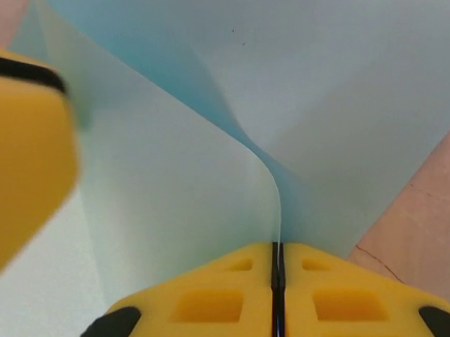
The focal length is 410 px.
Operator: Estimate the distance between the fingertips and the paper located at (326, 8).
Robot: Right now, the paper located at (326, 8) is 5.7 centimeters from the gripper tips.
